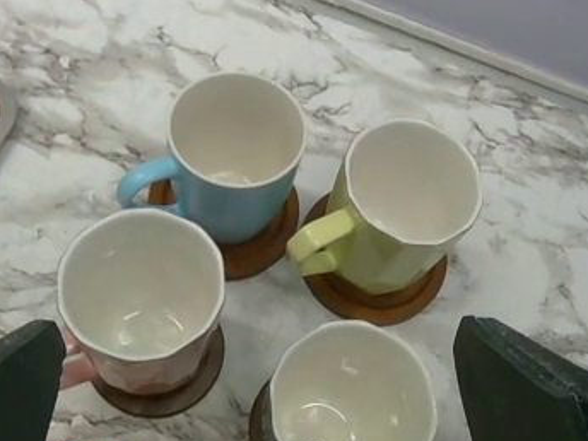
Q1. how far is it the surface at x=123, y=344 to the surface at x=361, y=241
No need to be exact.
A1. About 17 cm.

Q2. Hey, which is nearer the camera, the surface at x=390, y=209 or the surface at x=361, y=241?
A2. The surface at x=361, y=241.

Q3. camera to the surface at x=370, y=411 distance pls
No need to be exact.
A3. About 39 cm.

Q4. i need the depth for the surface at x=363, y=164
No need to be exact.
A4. About 41 cm.

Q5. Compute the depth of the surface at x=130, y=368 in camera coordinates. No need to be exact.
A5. About 33 cm.

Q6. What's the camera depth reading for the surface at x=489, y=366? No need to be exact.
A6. About 13 cm.

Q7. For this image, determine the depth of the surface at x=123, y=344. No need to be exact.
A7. About 43 cm.

